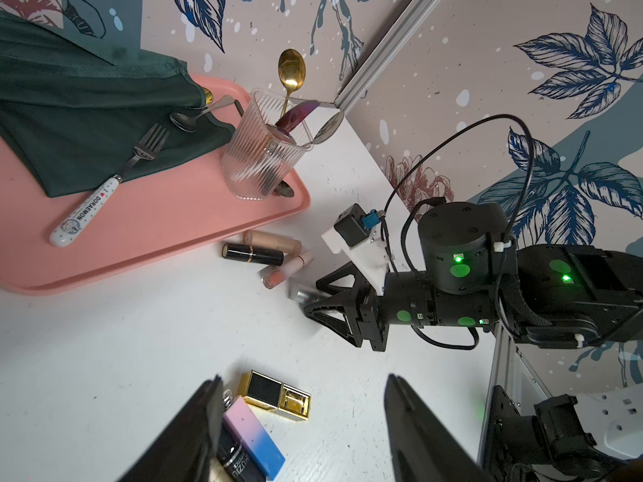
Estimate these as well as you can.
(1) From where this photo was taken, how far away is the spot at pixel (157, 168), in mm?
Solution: 311 millimeters
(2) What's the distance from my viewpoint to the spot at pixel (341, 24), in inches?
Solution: 24.1 inches
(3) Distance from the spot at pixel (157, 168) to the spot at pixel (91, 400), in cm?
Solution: 22.8 centimeters
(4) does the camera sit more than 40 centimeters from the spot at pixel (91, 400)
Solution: no
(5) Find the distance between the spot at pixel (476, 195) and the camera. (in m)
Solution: 0.717 meters
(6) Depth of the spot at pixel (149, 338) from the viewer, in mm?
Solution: 239 millimeters
